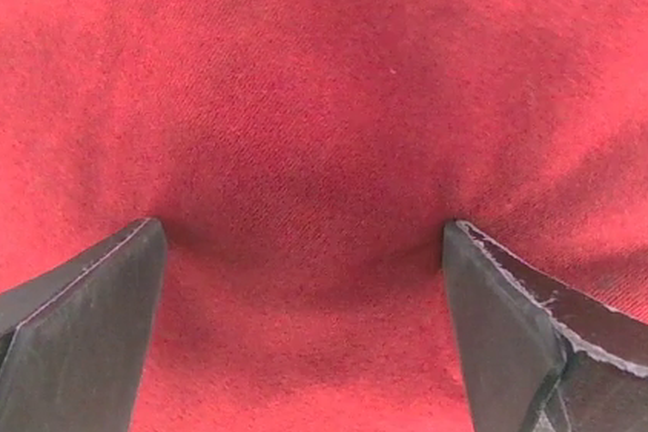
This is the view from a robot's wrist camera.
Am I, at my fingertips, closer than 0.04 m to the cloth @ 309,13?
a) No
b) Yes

a)

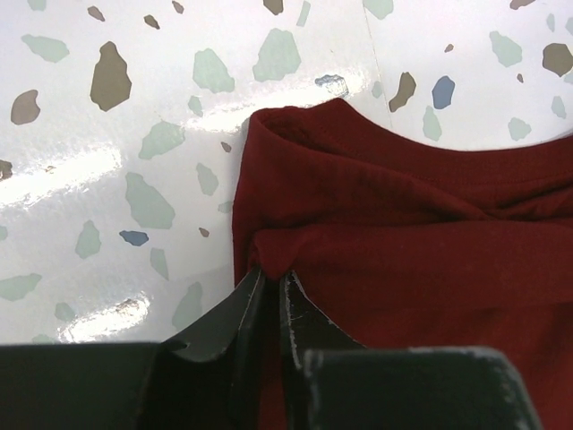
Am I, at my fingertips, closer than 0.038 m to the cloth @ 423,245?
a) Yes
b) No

b)

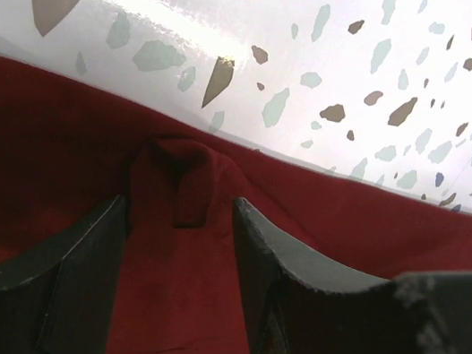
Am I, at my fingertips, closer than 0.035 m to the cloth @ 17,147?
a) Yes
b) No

b)

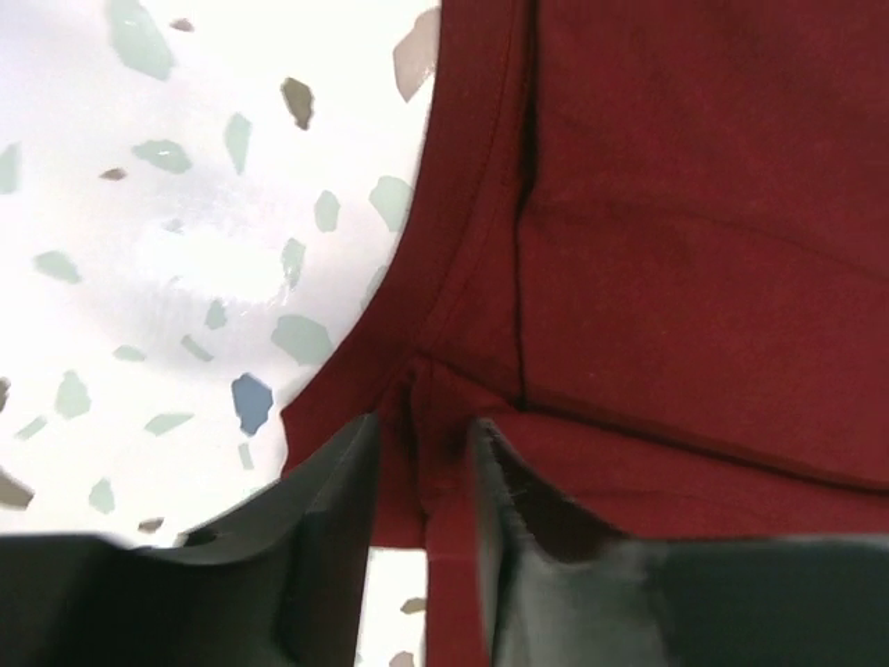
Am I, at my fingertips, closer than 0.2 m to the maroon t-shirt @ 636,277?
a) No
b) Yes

b)

